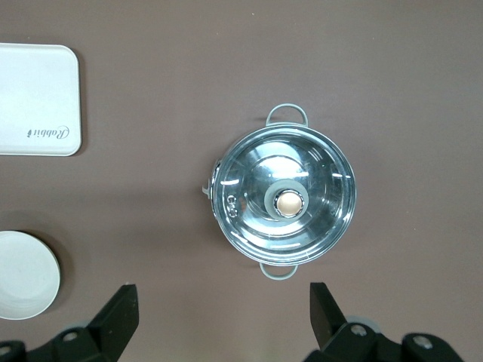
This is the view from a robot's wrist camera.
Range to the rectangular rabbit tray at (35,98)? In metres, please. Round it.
About 0.59 metres.
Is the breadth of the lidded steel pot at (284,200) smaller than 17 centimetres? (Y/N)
N.
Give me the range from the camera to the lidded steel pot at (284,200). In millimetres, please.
About 441 millimetres.
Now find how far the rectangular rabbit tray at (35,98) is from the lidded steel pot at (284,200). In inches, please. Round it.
About 22 inches.
